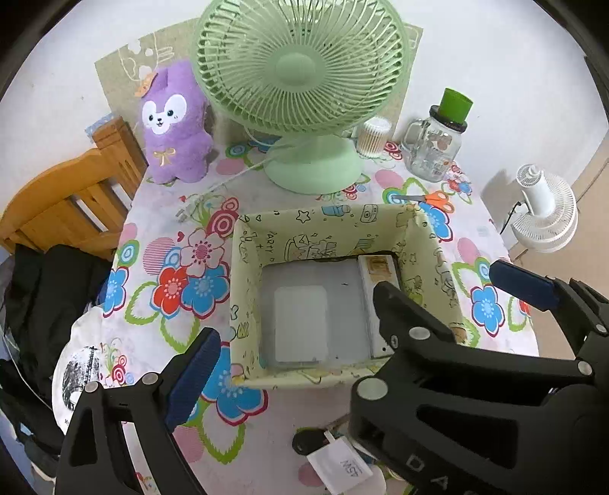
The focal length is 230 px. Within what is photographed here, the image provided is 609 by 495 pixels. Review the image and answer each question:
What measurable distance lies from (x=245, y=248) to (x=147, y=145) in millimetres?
303

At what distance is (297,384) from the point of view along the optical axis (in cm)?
14.8

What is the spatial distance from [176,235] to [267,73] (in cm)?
26.3

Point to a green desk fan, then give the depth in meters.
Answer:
(305, 76), 0.157 meters

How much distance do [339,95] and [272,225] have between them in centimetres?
14.7

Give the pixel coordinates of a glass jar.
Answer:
(434, 152)

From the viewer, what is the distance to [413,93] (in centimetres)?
34.9

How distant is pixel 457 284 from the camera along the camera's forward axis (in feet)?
0.968

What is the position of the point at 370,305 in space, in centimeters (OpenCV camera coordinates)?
(7.1, 4.4, 24.9)

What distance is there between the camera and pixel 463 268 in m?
0.307

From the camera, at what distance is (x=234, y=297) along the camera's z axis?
0.583 feet

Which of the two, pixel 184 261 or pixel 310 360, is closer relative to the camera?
pixel 310 360

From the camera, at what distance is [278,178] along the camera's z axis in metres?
0.364

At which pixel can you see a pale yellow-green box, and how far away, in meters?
[316, 229], 0.231 meters

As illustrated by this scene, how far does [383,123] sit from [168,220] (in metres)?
0.416

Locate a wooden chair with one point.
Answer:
(65, 206)

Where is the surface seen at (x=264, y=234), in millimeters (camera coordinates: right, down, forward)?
(-43, -32, 233)

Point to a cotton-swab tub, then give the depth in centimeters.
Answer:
[375,137], 37.2 centimeters

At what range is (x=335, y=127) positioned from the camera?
0.246 m

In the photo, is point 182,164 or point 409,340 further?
point 182,164

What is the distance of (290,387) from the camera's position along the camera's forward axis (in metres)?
0.149

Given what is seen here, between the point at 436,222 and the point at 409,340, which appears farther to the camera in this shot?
the point at 436,222

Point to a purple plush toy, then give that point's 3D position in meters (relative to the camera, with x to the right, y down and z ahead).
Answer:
[175, 126], at (-0.207, -0.220, 0.277)
